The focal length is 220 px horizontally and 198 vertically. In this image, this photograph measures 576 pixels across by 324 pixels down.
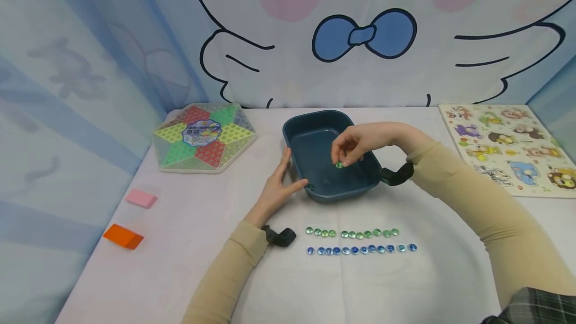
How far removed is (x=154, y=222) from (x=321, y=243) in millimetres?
346

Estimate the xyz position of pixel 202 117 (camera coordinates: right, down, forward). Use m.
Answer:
(-0.240, -0.147, 0.622)

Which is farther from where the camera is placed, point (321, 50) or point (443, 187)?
point (321, 50)

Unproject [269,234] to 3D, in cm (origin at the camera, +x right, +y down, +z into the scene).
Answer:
(-3.0, 14.3, 40.0)

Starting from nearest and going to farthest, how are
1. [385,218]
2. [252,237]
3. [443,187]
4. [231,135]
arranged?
[443,187]
[252,237]
[385,218]
[231,135]

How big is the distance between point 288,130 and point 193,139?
252mm

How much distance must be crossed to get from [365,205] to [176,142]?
0.495 metres

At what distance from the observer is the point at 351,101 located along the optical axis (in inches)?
24.17

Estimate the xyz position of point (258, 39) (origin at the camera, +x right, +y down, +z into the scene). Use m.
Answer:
(-0.061, -0.303, 0.483)

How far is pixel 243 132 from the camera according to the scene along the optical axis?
581 millimetres

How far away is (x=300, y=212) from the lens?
0.454m

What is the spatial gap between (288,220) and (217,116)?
0.382 metres

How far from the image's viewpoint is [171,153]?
552 millimetres

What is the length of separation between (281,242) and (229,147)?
0.965 feet

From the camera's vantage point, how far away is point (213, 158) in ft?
1.759

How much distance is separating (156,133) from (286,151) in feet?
1.238

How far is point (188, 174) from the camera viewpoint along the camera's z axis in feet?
1.709

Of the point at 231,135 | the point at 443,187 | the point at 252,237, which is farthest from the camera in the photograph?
the point at 231,135

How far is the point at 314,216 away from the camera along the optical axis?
450 mm

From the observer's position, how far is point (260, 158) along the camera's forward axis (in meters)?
0.546

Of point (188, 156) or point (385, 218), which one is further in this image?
point (188, 156)

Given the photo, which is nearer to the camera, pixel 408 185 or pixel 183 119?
pixel 408 185

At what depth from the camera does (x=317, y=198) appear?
18.40 inches
